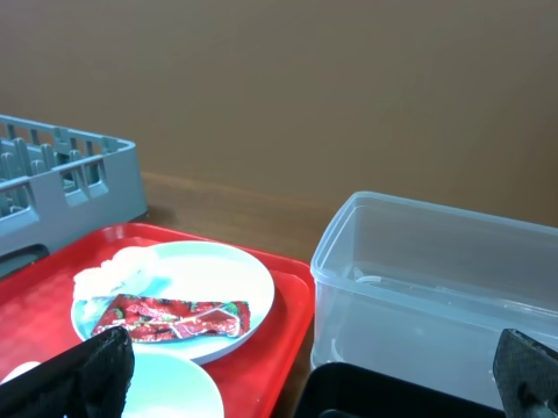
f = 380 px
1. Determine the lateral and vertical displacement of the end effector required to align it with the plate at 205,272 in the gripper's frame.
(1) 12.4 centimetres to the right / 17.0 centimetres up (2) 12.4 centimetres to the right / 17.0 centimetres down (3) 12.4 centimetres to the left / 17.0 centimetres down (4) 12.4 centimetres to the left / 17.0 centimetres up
(3)
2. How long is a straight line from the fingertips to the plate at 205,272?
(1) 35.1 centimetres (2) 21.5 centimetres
(1)
